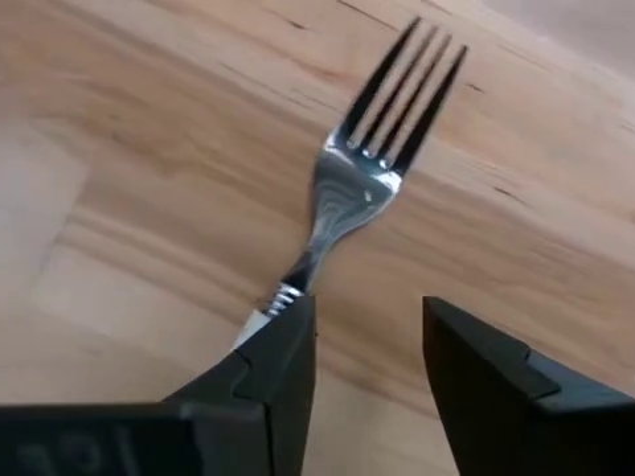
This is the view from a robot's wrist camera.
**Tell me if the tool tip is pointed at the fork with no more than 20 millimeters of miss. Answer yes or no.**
no

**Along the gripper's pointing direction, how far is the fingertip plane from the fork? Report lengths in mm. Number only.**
25

